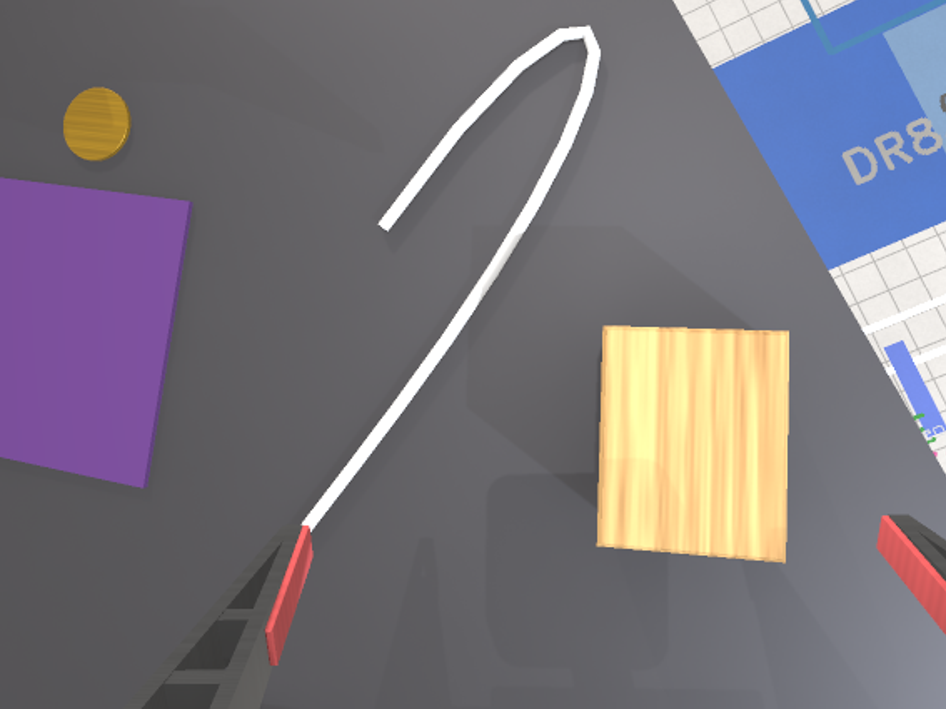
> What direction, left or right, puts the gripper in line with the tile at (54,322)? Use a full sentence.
The tile at (54,322) lies to the gripper's left.
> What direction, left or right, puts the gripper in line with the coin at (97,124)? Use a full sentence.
The coin at (97,124) lies to the gripper's left.
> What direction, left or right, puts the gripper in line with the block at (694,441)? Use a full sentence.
The block at (694,441) lies to the gripper's right.
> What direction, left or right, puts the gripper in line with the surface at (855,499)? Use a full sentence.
The surface at (855,499) lies to the gripper's right.
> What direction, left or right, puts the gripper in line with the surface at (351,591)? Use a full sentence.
The surface at (351,591) lies to the gripper's left.
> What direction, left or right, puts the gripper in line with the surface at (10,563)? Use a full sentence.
The surface at (10,563) lies to the gripper's left.
